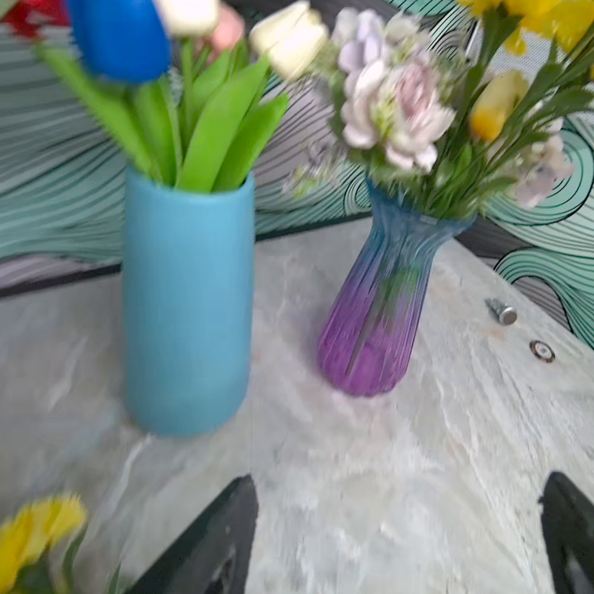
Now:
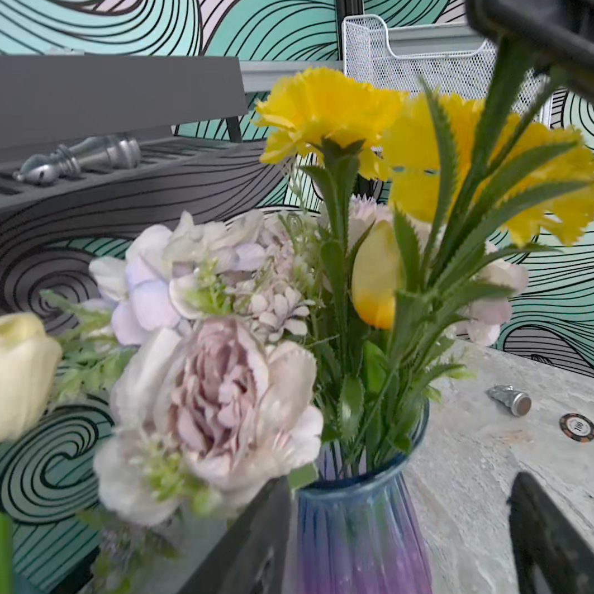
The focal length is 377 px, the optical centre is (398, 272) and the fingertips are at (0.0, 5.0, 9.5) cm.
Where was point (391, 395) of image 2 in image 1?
[464, 186]
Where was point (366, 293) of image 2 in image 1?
[485, 108]
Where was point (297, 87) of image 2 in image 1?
out of view
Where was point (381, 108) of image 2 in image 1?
out of view
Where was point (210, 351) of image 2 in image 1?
[412, 77]
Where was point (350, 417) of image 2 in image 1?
[440, 181]
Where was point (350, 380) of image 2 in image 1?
[447, 161]
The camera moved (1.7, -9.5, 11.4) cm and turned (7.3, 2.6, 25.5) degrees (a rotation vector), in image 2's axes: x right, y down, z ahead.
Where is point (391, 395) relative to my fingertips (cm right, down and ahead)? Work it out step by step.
In image 1: (464, 186)
Lens distortion: small, but non-square pixels can throw off triangulation
Depth by eye ≈ 17.7 cm
Right of the camera ≈ -0.3 cm
Down from the camera ≈ 5.4 cm
From the fingertips = (right, down, depth) − fingertips = (-0.3, 5.4, 17.7) − (0.0, 5.0, 9.5) = (-0.3, 0.4, 8.2) cm
Between the fingers? no
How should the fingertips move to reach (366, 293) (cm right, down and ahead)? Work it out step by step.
In image 1: (485, 108)
Lens distortion: small, but non-square pixels can throw off triangulation
Depth by eye ≈ 16.5 cm
Right of the camera = (x − centre x) × depth / focal length = (366 − 398) × 16.5 / 377 = -1.4 cm
Down from the camera = (y − centre y) × depth / focal length = (293 − 272) × 16.5 / 377 = 0.9 cm
From the fingertips = (right, down, depth) − fingertips = (-1.4, 0.9, 16.5) − (0.0, 5.0, 9.5) = (-1.4, -4.1, 7.0) cm
Between the fingers? no
